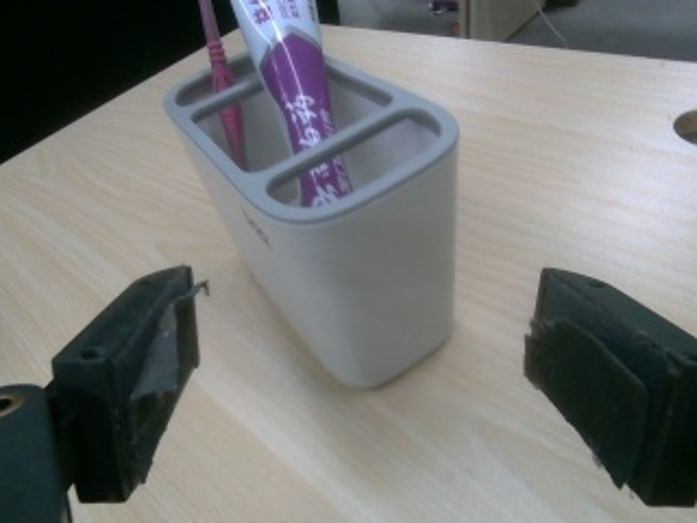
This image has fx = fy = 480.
More than 1000 millimetres between the camera and the surface at x=118, y=120?
Answer: No.
So which is further, the purple-and-white toothpaste tube seen at x=288, y=88 or the pink toothbrush seen at x=218, y=83?
Answer: The pink toothbrush.
is the surface at x=170, y=134 behind the surface at x=478, y=312 depth-wise
Answer: Yes.
The surface at x=46, y=354 is how far from the camera?
Answer: 278 millimetres.
Let me know the depth of the surface at x=643, y=386.
Answer: 70 millimetres.
